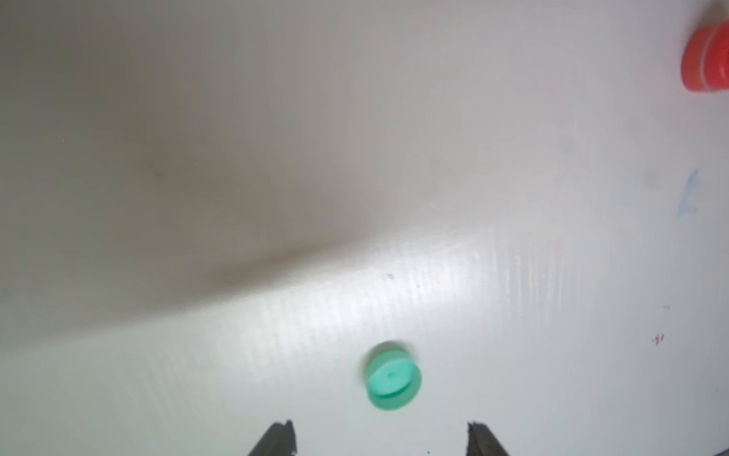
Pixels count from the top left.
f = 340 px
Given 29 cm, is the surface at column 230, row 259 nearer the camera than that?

yep

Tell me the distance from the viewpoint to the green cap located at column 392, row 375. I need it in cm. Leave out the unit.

15.1

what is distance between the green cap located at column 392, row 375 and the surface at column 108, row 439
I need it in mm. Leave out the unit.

116

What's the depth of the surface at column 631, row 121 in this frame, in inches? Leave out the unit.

6.0

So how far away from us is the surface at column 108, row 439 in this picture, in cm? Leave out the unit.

13.1

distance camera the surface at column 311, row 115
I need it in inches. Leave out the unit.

4.7

